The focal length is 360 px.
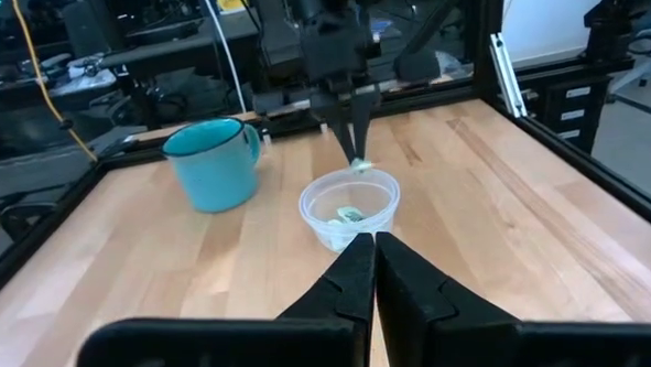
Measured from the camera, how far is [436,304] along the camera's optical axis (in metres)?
0.063

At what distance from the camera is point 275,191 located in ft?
1.687

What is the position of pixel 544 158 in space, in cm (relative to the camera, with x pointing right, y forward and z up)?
(29.2, 46.1, 3.4)

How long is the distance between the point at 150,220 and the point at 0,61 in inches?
132.26

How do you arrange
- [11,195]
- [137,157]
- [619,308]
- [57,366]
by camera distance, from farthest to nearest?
[11,195] → [137,157] → [57,366] → [619,308]

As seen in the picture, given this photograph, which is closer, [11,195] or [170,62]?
[170,62]

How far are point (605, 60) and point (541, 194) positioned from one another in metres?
0.437

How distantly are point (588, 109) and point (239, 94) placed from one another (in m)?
0.806

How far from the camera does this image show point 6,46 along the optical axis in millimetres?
2895

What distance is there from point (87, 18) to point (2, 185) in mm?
1446

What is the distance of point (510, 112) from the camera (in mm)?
579

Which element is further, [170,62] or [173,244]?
[170,62]

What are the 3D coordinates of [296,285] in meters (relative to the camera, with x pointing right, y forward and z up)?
(-0.028, 0.355, -0.102)

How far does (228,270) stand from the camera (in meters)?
0.392

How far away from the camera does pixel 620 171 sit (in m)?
1.664

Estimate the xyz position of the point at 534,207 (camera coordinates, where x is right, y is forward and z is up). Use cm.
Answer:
(23.2, 38.5, -2.7)

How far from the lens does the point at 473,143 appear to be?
0.526 m

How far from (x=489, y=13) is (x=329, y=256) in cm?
49.6

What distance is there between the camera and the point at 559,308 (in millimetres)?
282

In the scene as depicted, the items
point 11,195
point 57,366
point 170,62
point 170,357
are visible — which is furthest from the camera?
point 11,195

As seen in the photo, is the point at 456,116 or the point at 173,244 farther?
the point at 456,116

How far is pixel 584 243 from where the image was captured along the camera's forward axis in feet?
1.086

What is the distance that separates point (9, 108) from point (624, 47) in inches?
91.28
